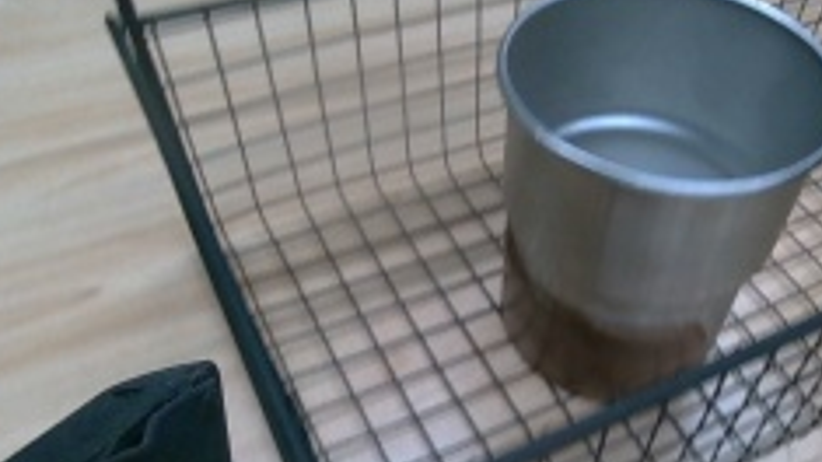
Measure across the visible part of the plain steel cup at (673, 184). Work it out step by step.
True size: about 6.4 cm
Edge pixels: (505, 190), (802, 181)
Size in pixels = sqrt((802 - 505)^2 + (190 - 181)^2) = 297 px
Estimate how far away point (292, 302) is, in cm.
22.7
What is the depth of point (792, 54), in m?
0.185
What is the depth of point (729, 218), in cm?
15.3
